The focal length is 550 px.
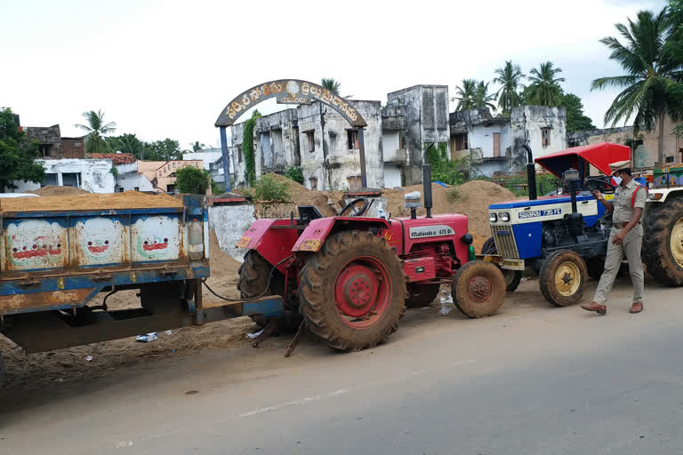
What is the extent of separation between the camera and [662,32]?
100ft

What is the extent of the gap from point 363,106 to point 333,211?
51.3 feet

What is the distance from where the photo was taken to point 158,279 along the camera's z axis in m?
4.81

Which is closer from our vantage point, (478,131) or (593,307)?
(593,307)

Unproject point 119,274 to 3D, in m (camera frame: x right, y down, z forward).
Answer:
(-1.86, 0.39, 4.64)

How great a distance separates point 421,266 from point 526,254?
1721 mm

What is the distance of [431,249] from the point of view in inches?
298

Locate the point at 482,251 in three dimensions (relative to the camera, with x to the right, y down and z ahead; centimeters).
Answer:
(229, 40, 899)

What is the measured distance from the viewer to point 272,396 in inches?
186

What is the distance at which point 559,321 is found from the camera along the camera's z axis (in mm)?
6684

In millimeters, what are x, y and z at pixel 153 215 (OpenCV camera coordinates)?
(-1642, -105, 4840)

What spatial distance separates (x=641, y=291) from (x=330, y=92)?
10.1m

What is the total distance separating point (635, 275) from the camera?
6.88 m

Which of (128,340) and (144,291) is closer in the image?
(144,291)

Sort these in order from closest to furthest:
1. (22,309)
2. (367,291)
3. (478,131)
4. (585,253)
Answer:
(22,309), (367,291), (585,253), (478,131)

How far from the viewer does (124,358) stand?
644cm

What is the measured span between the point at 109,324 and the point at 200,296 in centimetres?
82

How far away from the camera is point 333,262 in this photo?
5863 mm

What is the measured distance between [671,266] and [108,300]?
879 centimetres

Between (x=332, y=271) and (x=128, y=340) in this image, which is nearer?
(x=332, y=271)

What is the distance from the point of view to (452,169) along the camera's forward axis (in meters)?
39.2

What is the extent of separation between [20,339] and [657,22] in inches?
1387

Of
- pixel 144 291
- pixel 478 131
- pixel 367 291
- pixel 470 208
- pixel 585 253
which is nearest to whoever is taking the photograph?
pixel 144 291
